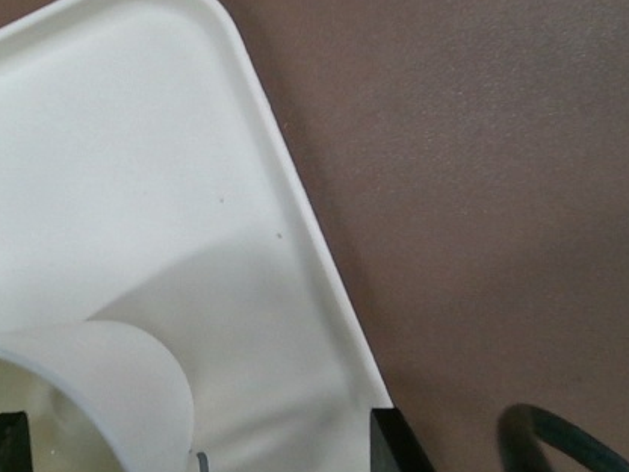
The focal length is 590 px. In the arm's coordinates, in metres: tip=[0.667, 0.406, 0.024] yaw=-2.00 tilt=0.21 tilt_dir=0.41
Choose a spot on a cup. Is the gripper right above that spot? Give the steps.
Cup: pixel (102, 392)
Where the gripper would land: (214, 395)
Offset right in the image ≈ -0.016 m
Offset up in the image ≈ 0.016 m
Image right, in the arm's axes = (cos(yaw), sin(yaw)) = (cos(-2.00), sin(-2.00)) = (-0.416, -0.909)
Image up, in the arm's axes = (-sin(yaw), cos(yaw)) = (0.909, -0.416)
Move = offset right * image right + offset up * image up = -0.016 * (-0.416, -0.909) + 0.016 * (0.909, -0.416) = (0.021, 0.008) m
New position = tip + move = (0.667, 0.406) + (0.021, 0.008) = (0.688, 0.414) m
Distance to move = sqrt(0.021^2 + 0.008^2) = 0.022 m
Lined up (within 0.02 m)? 0.022 >= 0.02, so no
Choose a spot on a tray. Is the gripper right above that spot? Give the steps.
Tray: pixel (85, 165)
Where the gripper would land: (214, 395)
Offset right in the image ≈ -0.042 m
Offset up in the image ≈ 0.074 m
Image right, in the arm's axes = (cos(yaw), sin(yaw)) = (cos(-2.00), sin(-2.00)) = (-0.416, -0.909)
Image up, in the arm's axes = (-sin(yaw), cos(yaw)) = (0.909, -0.416)
Move = offset right * image right + offset up * image up = -0.042 * (-0.416, -0.909) + 0.074 * (0.909, -0.416) = (0.085, 0.007) m
New position = tip + move = (0.667, 0.406) + (0.085, 0.007) = (0.752, 0.413) m
Distance to move = sqrt(0.085^2 + 0.007^2) = 0.085 m
Lined up (within 0.02 m)? 0.085 >= 0.02, so no
